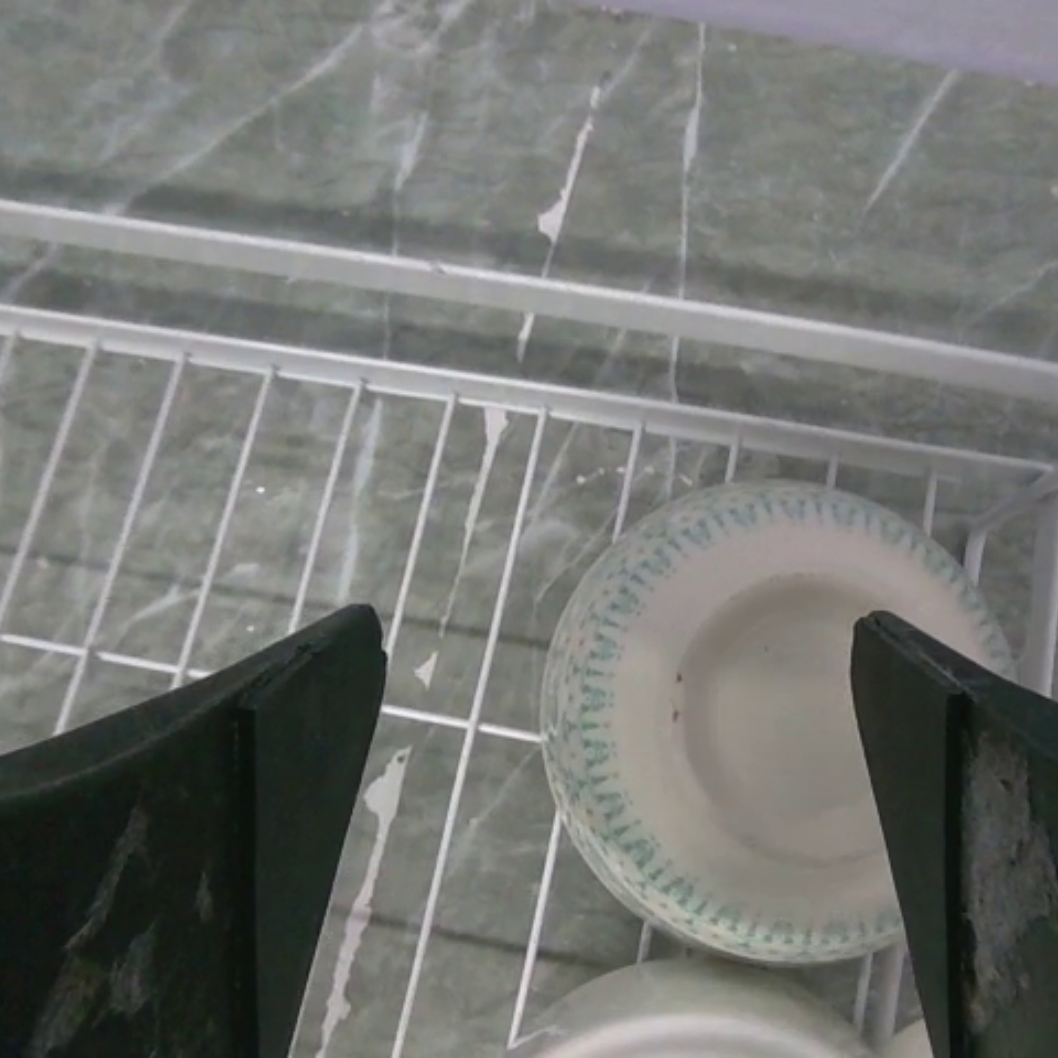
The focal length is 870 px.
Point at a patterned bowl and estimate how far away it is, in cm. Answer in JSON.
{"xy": [704, 750], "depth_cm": 15.4}
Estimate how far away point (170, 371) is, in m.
0.291
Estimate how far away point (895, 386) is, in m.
0.281
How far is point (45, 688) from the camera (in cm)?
26.8
